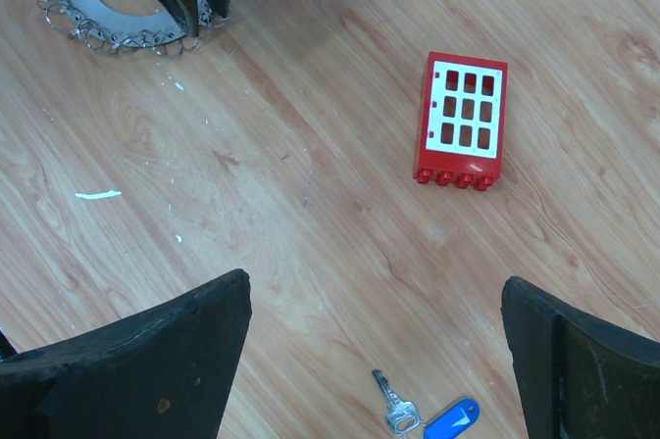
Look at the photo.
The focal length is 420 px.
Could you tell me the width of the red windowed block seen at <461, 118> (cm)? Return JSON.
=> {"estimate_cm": 6.3}
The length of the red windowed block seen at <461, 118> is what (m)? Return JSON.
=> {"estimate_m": 0.101}
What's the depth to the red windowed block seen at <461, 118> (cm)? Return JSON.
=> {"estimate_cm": 32.1}
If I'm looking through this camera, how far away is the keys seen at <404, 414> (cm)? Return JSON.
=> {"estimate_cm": 31.7}
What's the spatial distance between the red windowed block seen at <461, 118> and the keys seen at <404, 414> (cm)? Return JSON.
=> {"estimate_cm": 22.9}
